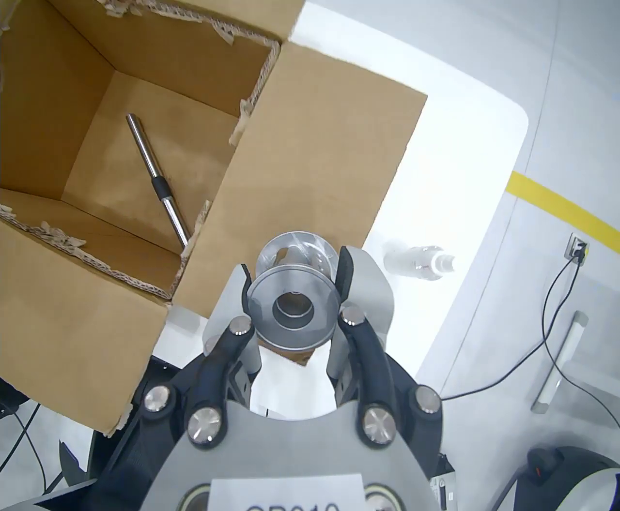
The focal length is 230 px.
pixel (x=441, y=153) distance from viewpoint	0.34 m
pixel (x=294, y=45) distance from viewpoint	0.18 m
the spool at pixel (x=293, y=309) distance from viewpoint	0.11 m
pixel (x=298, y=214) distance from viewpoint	0.18 m
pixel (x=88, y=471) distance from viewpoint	0.56 m
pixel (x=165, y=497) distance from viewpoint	0.05 m
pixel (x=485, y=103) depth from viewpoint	0.34 m
